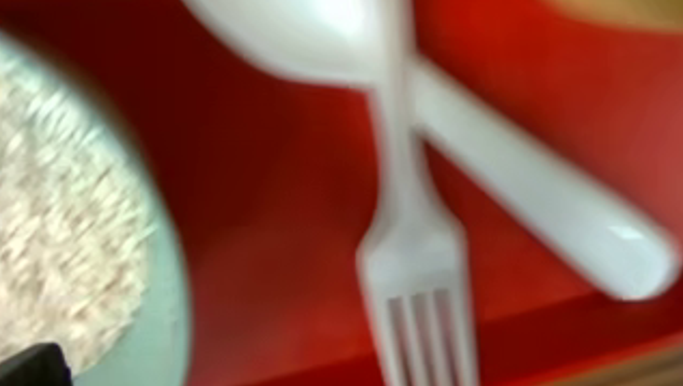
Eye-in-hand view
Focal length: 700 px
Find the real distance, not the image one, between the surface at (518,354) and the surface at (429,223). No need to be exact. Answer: ~2in
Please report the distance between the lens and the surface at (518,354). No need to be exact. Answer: ~7in
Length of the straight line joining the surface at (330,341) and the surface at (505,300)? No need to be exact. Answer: ~2in
